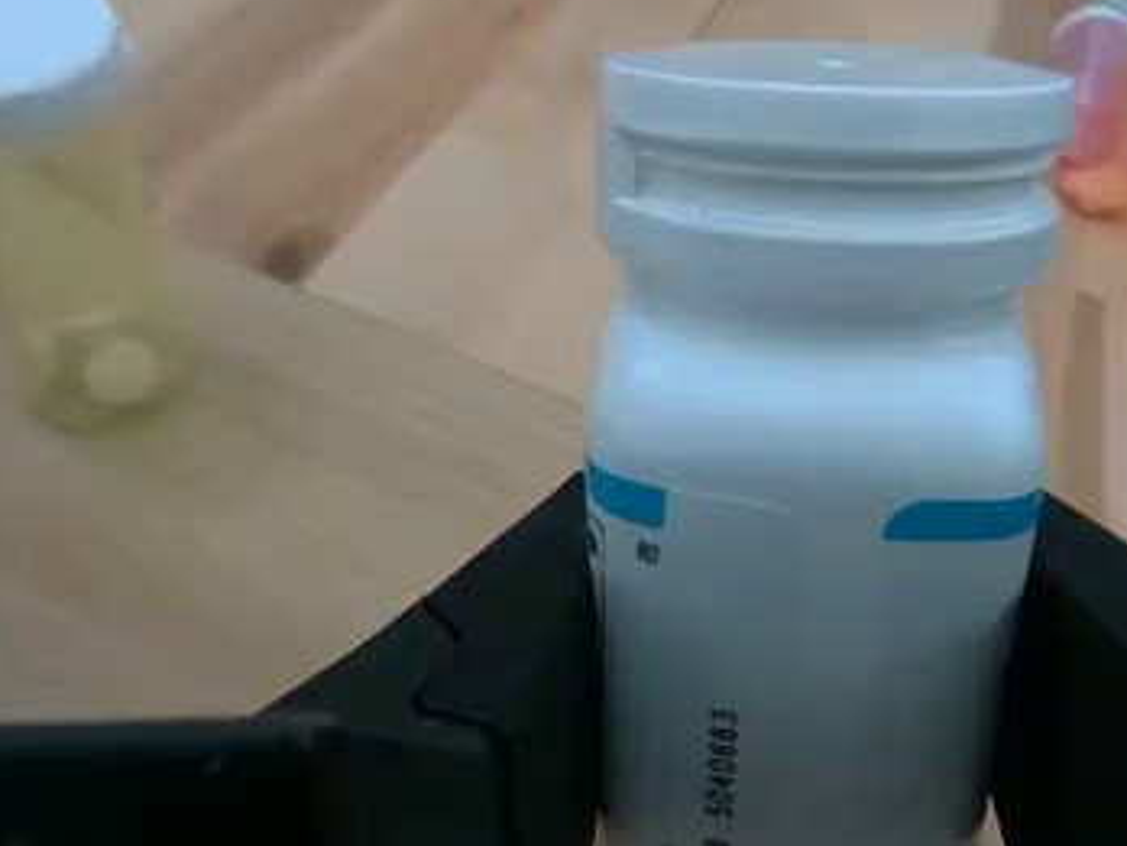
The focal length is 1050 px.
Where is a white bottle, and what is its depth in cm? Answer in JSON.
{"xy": [830, 212], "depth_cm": 7.2}
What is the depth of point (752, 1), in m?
0.369
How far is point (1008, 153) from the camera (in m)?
0.072
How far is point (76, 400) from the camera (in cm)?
15.3
